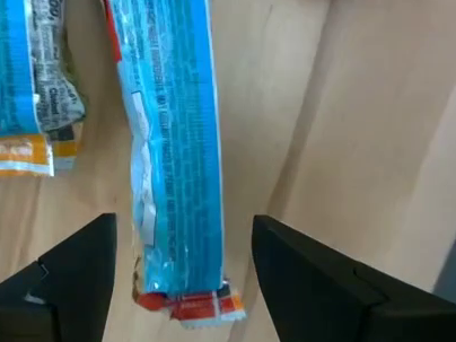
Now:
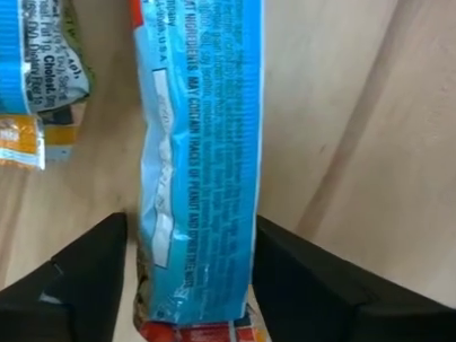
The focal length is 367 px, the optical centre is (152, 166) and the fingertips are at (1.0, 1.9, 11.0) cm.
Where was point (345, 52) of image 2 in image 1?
[286, 68]
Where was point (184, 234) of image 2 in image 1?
[164, 217]
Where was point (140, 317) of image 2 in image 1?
[137, 291]
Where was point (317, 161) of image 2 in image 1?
[275, 156]
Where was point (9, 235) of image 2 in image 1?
[28, 233]
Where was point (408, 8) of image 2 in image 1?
[332, 31]
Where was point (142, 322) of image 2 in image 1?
[139, 295]
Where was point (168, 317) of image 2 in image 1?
[159, 287]
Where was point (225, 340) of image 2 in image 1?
[208, 306]
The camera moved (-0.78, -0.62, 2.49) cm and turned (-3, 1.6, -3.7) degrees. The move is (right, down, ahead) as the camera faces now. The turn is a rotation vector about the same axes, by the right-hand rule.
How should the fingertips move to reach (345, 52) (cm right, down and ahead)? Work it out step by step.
In image 1: (286, 68)
Lens distortion: small
Without the rotation = (286, 68) rotated by (3, -1.6, 3.7) degrees = (283, 57)
Shift in x = 283 - 345 = -62 px
Pixels from centre = 283 - 152 = 131 px
Depth = (focal length × move right - pixels from centre × move ahead) / shift = (367 × (-0.78) - 131 × 2.49) / (-62) = (-286.26 - 326.19) / (-62) = -612.45 / (-62) = 9.9 cm
Right of the camera = (x - centre x) × depth / focal length = (345 - 152) × 9.9 / 367 = 5.2 cm
Down from the camera = (y - centre y) × depth / focal length = (52 - 166) × 9.9 / 367 = -3.1 cm
From the fingertips = (right, down, depth) - fingertips = (5.2, -3.1, 9.9) - (1.0, 1.9, 11.0) = (4.2, -5.0, -1.1) cm
Between the fingers? no
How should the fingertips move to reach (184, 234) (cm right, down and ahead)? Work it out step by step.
In image 1: (164, 217)
Lens distortion: small
Without the rotation = (164, 217) rotated by (3, -1.6, 3.7) degrees = (151, 198)
Shift in y = 198 - 234 = -36 px
Pixels from centre = 198 - 166 = 32 px
Depth = (focal length × move down - pixels from centre × move ahead) / shift = (367 × (-0.62) - 32 × 2.49) / (-36) = (-227.54 - 79.68) / (-36) = -307.22 / (-36) = 8.5 cm
Right of the camera = (x - centre x) × depth / focal length = (184 - 152) × 8.5 / 367 = 0.7 cm
Down from the camera = (y - centre y) × depth / focal length = (234 - 166) × 8.5 / 367 = 1.6 cm
From the fingertips = (right, down, depth) - fingertips = (0.7, 1.6, 8.5) - (1.0, 1.9, 11.0) = (-0.3, -0.3, -2.5) cm
Between the fingers? maybe
